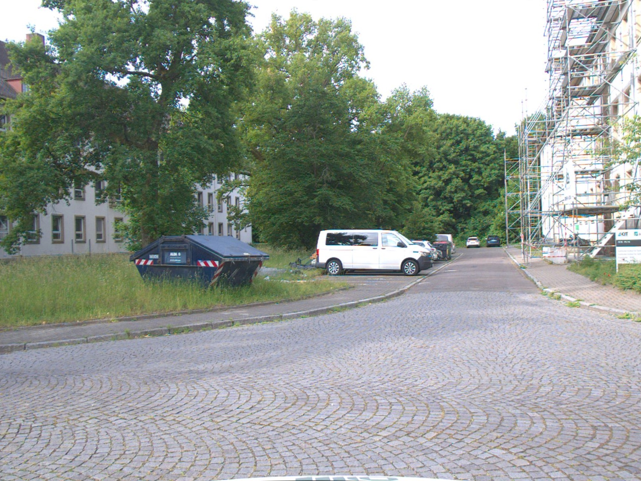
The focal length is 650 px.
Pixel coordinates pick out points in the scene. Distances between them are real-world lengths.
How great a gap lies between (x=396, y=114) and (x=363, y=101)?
3.32 m

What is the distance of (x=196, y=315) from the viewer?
1423cm

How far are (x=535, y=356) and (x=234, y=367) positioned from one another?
3.81 metres

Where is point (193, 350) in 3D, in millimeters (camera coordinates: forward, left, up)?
(9294, 1830, -1515)

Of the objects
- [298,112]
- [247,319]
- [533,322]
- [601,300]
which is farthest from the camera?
[298,112]

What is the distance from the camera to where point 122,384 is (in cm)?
696

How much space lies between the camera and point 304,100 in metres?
44.9

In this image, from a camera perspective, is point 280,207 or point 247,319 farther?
point 280,207

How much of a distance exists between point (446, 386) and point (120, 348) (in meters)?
5.63

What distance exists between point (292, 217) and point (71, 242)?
2059 cm

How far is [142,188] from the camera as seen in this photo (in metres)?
31.6

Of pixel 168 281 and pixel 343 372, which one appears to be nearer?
pixel 343 372

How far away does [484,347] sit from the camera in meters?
8.84

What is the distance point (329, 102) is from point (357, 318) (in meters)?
33.9

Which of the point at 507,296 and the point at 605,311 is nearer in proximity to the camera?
the point at 605,311

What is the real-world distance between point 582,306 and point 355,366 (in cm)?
894

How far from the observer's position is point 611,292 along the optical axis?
16480mm

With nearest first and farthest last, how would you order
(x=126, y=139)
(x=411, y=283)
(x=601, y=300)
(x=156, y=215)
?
1. (x=601, y=300)
2. (x=411, y=283)
3. (x=156, y=215)
4. (x=126, y=139)

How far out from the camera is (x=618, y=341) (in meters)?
9.46

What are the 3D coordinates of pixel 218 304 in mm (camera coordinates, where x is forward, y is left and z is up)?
(15165, 2385, -1434)

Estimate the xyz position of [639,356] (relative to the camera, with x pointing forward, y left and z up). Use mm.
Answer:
(8185, -4011, -1392)

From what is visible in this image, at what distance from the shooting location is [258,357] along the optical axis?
28.1 feet

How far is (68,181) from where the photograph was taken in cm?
3661
